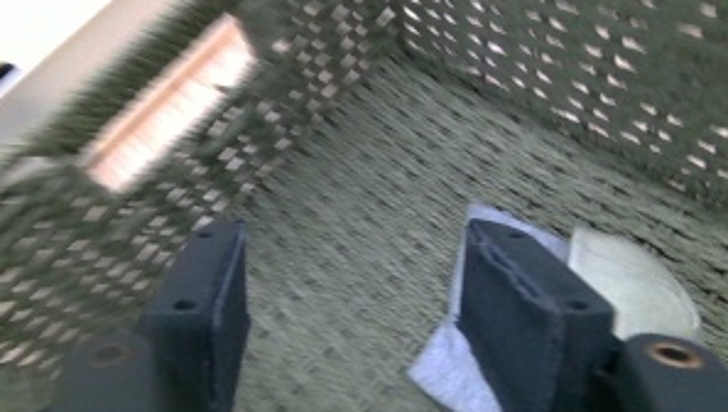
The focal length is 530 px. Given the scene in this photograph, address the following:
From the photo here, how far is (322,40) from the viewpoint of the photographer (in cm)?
24.7

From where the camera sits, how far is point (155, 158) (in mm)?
206

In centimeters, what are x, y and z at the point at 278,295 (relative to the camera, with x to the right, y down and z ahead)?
(-4.0, 4.1, 24.1)

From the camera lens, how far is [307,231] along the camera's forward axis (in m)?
0.255

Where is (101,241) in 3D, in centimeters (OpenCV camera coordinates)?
(-10.7, 1.4, 20.6)

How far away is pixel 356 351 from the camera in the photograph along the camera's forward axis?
0.738ft

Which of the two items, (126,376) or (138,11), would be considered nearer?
(126,376)

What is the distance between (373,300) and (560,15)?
0.137 meters

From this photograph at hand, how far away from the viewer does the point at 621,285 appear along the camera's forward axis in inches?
7.97

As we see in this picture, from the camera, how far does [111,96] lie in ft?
0.567

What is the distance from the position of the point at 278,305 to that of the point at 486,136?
12.8 cm

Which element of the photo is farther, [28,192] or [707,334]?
[707,334]

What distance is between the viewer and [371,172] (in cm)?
26.6

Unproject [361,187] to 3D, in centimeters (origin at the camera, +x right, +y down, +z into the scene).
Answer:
(-0.2, -0.9, 26.3)

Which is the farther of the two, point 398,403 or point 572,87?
point 572,87

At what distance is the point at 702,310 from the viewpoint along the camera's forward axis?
0.215 m

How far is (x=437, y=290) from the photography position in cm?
23.3

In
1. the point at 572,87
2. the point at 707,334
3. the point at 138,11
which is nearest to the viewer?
the point at 707,334

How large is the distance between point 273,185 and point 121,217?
0.082 metres

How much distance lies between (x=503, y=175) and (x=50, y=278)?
20.0 cm

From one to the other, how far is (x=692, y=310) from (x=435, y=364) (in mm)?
96

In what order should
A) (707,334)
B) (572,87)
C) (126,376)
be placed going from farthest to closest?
(572,87)
(707,334)
(126,376)

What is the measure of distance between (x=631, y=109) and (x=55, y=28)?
1.211 ft
